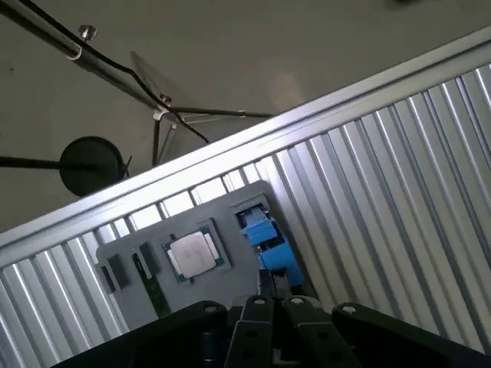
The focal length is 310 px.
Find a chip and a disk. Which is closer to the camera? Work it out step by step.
Chip: pixel (192, 254), depth ≈ 31.8 cm
Disk: pixel (268, 241), depth ≈ 19.5 cm
Compare the depths: 19.5 < 31.8
Closer to the camera: disk
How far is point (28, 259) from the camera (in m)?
0.340
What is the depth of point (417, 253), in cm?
33.7
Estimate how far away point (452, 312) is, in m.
0.338
